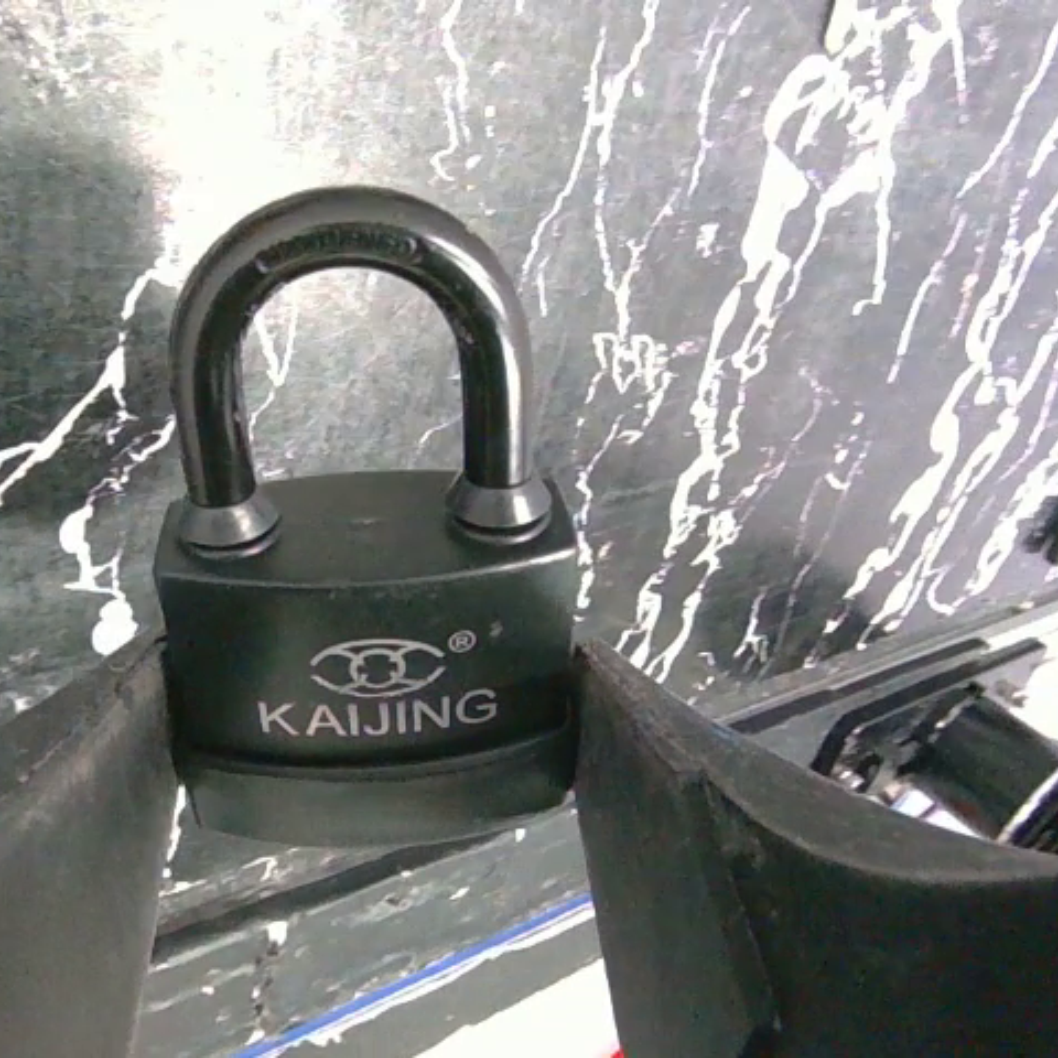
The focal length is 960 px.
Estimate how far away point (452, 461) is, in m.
0.22
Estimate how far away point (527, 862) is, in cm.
35.5
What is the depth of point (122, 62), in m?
0.14
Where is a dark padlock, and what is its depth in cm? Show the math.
Location: (371, 616)
Endpoints: (366, 188), (366, 843)
Size in pixels = 843 − 188 = 655 px
Physical size ≈ 8.5 cm
Depth = focal length × physical size / size in pixels = 960 × 8.5 / 655 = 12.5 cm
